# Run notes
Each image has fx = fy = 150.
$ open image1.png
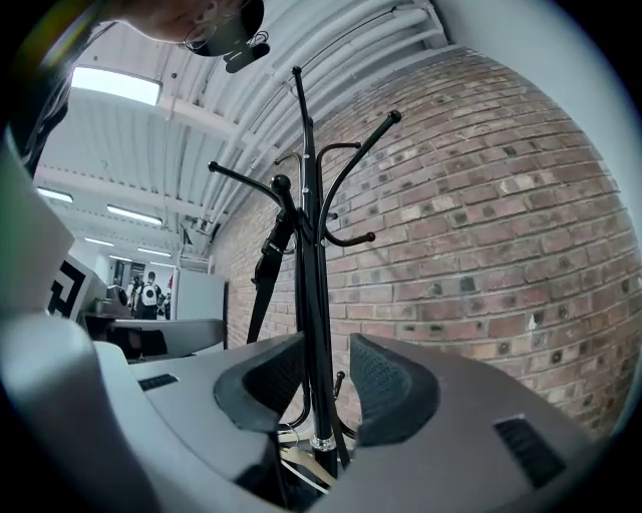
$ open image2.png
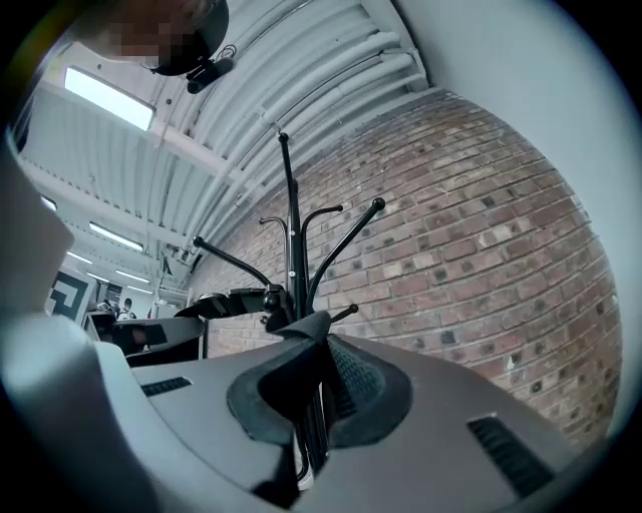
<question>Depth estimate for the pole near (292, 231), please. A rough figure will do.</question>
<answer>31 cm.</answer>
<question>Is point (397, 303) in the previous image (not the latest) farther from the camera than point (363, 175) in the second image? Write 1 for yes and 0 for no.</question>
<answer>0</answer>
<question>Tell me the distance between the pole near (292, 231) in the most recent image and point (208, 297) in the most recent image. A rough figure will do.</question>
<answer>21 cm.</answer>
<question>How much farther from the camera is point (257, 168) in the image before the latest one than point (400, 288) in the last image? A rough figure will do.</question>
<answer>99 cm.</answer>
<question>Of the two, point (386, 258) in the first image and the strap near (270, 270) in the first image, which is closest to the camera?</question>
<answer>The strap near (270, 270) in the first image.</answer>
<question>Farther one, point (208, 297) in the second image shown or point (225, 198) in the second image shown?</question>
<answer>Point (225, 198) in the second image shown.</answer>
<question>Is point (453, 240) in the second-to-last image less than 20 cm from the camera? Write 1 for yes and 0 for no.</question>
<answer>0</answer>
